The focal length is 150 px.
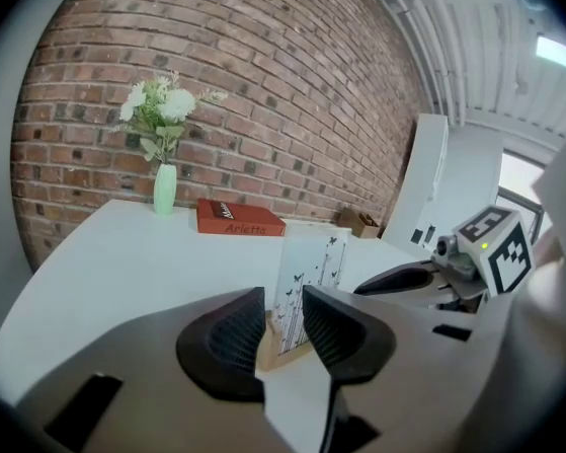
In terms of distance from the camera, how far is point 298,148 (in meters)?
0.540

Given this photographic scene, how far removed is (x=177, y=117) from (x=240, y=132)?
0.202 metres

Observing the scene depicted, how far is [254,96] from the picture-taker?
0.378m

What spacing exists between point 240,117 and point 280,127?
5.79 inches

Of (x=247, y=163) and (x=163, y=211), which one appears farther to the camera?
(x=247, y=163)

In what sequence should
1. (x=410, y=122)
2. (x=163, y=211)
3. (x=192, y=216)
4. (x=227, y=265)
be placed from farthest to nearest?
(x=410, y=122) → (x=192, y=216) → (x=163, y=211) → (x=227, y=265)

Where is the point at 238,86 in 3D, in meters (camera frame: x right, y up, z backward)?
(-0.134, 0.414, -0.340)

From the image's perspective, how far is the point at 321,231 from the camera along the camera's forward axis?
132mm

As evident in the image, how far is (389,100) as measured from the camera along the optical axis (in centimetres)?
70.7

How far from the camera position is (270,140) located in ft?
1.553

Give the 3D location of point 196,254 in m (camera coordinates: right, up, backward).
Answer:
(-0.154, -0.052, -0.251)

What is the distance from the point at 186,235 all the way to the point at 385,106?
1246 mm

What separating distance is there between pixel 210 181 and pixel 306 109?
0.441 metres

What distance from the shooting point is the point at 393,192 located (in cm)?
120.4

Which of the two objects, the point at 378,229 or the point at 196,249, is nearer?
the point at 196,249

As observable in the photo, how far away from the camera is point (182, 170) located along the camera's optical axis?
375 millimetres

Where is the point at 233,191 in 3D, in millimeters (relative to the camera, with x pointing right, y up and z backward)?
(-165, 117, -484)

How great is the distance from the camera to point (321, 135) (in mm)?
567

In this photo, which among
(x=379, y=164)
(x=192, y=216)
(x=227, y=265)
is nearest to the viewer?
(x=227, y=265)

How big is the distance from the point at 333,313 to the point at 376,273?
16.75 inches

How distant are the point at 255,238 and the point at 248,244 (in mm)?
42

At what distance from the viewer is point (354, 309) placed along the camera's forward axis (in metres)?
0.063

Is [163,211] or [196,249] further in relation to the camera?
[163,211]
